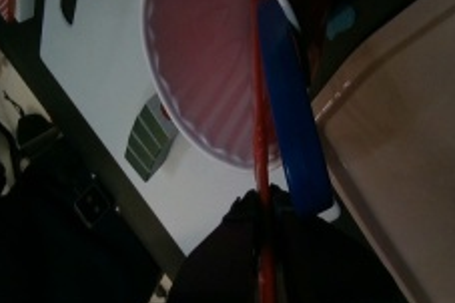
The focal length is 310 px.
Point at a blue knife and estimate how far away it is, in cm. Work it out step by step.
Pixel: (289, 123)
Edges: (271, 110), (308, 101)
Span in pixels = sqrt((308 - 271)^2 + (110 - 101)^2) = 38 px
Real span ≈ 1.3 cm
Distance = focal length * real span / span in pixels = 310 * 1.3 / 38 = 10.6 cm
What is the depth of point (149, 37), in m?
0.18
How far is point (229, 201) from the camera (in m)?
0.38
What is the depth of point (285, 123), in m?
0.10
